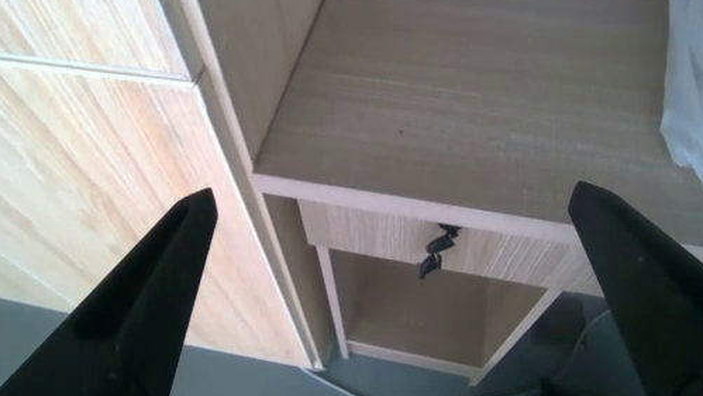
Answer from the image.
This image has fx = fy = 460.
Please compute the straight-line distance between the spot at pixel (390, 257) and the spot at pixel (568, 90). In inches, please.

The distance is about 9.7in.

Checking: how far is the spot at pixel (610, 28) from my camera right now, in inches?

Roughly 19.8in.

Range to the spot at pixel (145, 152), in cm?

The depth is 38.2cm.

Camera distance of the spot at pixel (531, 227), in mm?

It's 380mm away.

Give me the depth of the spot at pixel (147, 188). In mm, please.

The depth is 430mm.

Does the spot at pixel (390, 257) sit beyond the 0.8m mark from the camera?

no

